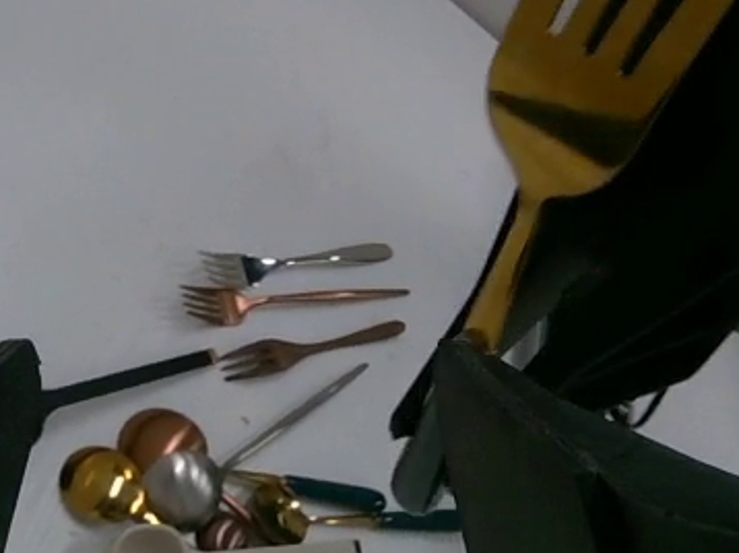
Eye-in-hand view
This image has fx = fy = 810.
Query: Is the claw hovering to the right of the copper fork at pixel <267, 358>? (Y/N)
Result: N
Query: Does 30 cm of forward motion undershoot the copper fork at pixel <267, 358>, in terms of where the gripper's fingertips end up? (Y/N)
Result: N
